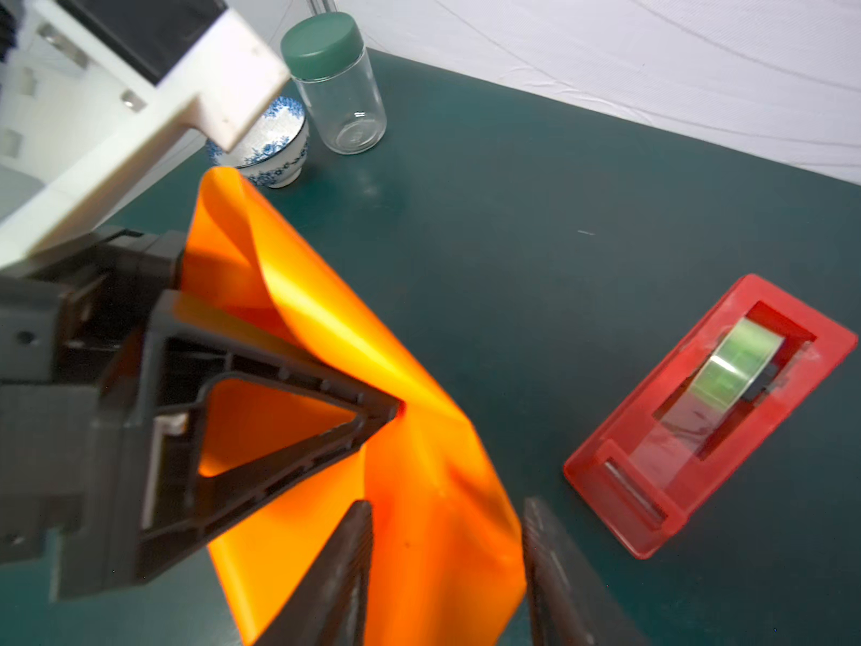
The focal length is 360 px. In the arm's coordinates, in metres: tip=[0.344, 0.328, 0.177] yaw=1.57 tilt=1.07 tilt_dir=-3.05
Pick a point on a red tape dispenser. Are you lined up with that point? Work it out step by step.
Red tape dispenser: pixel (711, 413)
Where the gripper would land, going straight down: (483, 550)
Error right in the picture ~ 0.125 m
Error up in the picture ~ 0.051 m
Picture right, in the arm's axes = (cos(yaw), sin(yaw)) = (cos(1.57), sin(1.57)) = (0.001, 1.000)
Picture up, in the arm's axes = (-sin(yaw), cos(yaw)) = (-1.000, 0.001)
Move = error right * picture right + error up * picture up = 0.125 * (0.001, 1.000) + 0.051 * (-1.000, 0.001) = (-0.051, 0.125) m
New position = tip + move = (0.344, 0.328) + (-0.051, 0.125) = (0.293, 0.453) m
Length of the move = sqrt((-0.051)**2 + 0.125**2) = 0.135 m
Lined up (within 0.02 m)? 0.135 >= 0.02, so no
